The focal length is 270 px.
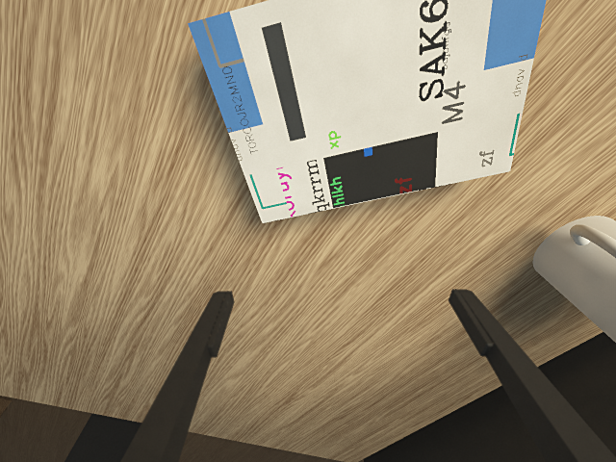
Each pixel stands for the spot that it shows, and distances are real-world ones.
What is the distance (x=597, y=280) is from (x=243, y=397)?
0.47 metres

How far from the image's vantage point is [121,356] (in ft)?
1.19

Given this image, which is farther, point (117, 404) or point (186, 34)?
point (117, 404)

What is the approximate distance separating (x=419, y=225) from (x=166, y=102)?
241 mm

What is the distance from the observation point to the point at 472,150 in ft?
0.61

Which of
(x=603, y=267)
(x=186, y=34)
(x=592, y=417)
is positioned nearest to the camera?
(x=186, y=34)

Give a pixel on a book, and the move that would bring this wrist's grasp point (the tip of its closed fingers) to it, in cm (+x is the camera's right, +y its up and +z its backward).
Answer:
[368, 94], offset (2.6, 10.7, -7.3)

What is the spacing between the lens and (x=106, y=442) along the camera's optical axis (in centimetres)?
95.4

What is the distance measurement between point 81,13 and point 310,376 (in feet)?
1.50

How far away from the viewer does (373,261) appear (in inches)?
11.22

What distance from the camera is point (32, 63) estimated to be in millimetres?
179

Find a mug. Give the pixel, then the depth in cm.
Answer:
[583, 268], 23.9 cm

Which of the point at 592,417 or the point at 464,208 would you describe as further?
the point at 592,417

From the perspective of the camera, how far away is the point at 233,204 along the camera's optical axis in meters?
0.24

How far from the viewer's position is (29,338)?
0.34m

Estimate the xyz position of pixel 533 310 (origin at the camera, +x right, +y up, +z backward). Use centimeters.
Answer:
(28.8, -10.1, -33.9)

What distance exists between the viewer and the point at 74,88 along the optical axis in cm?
18.8

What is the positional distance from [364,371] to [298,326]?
0.15m

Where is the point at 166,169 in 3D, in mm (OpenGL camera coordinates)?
(-118, 51, -222)
